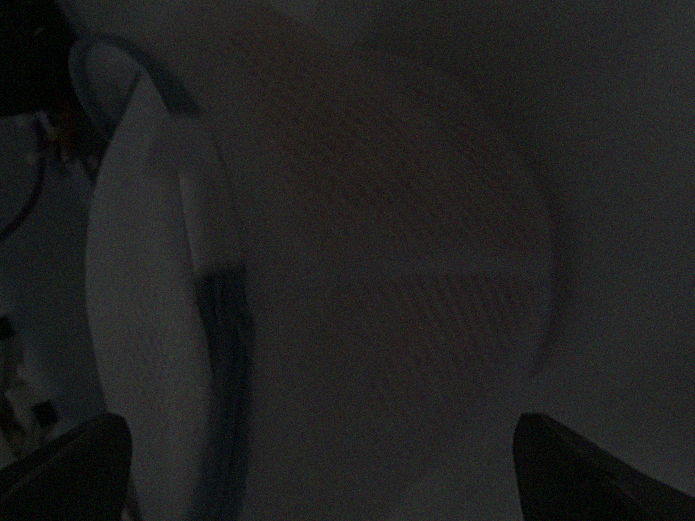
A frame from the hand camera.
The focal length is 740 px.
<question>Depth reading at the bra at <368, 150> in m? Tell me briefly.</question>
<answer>Close to 0.178 metres.</answer>
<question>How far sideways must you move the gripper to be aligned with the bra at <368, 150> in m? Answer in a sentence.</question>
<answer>It comes to 0.011 metres to the right.</answer>
